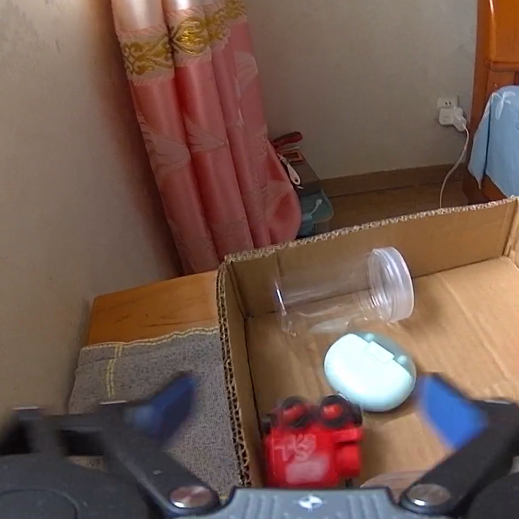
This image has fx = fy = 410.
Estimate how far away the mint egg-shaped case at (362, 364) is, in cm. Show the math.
True span ≈ 6.0 cm
Edges: (332, 344), (409, 397)
Apparent span = sqrt((409 - 332)^2 + (397 - 344)^2) = 93 px
Depth = focal length * true span / apparent span = 410 * 6.0 / 93 = 26.5 cm
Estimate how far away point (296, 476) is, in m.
0.177
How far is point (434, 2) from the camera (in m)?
1.009
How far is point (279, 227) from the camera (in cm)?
102.8
